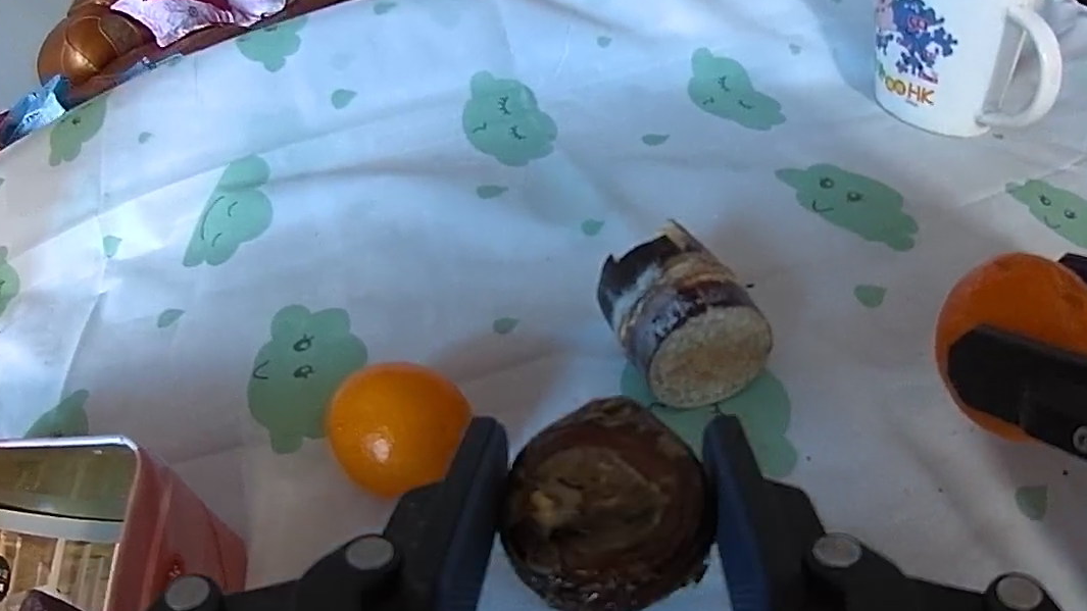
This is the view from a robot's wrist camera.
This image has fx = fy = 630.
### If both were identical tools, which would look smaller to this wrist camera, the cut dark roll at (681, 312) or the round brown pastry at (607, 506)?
the cut dark roll

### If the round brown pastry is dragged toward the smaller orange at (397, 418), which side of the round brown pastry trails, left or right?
right

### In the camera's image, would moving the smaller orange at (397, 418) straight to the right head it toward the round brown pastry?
yes

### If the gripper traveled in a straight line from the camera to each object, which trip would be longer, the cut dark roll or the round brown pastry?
the cut dark roll

